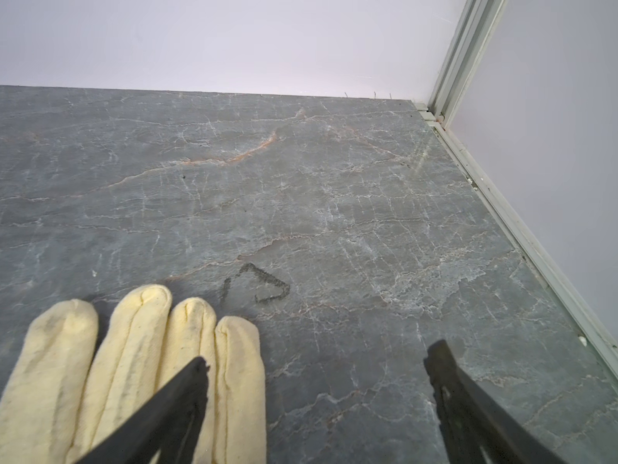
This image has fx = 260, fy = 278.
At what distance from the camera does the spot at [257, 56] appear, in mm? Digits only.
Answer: 356
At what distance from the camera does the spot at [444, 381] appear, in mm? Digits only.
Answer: 85
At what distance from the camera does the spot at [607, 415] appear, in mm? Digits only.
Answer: 154
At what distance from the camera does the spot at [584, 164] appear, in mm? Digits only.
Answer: 221
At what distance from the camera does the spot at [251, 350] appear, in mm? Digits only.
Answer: 157
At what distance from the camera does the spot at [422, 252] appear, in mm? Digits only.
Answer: 221
